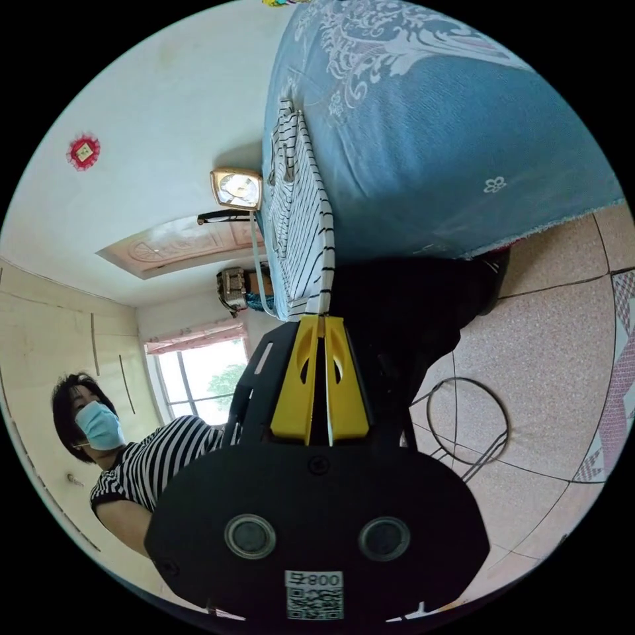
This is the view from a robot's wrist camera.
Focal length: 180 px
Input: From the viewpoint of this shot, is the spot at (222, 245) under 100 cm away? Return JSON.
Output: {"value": false}
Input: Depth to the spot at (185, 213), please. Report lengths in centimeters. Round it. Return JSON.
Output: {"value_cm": 137}
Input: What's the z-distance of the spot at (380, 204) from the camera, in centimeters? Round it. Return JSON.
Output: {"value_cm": 19}
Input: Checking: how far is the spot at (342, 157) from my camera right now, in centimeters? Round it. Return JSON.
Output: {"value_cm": 19}
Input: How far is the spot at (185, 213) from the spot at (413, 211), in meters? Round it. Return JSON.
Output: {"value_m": 2.12}
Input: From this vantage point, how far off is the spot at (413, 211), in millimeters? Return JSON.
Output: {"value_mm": 178}
